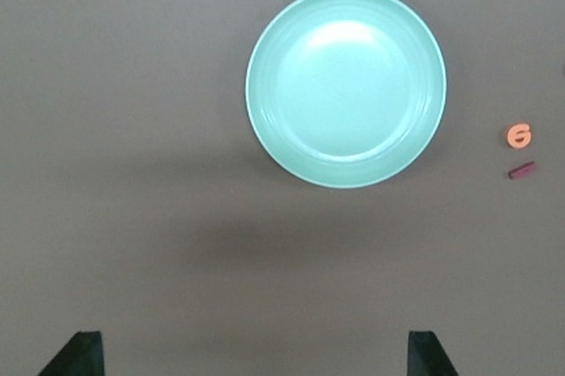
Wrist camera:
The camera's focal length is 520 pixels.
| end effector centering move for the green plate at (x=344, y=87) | 7 cm right; 9 cm up. |
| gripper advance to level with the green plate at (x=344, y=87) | 37 cm. |
